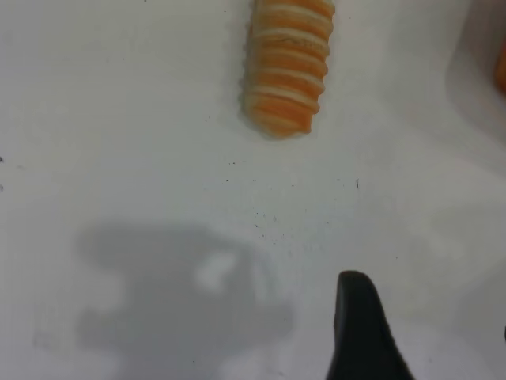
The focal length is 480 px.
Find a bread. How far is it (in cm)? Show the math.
Position in the image: (290, 32)
Edges: (247, 63), (326, 71)
Apparent span = √((326 - 247)² + (71 - 63)²) = 79 px
True span ≈ 6.1 cm
Depth = focal length × true span / apparent span = 480 × 6.1 / 79 = 37.1 cm
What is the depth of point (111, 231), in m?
0.358
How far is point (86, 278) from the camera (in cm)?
35.2
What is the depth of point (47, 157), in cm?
35.6
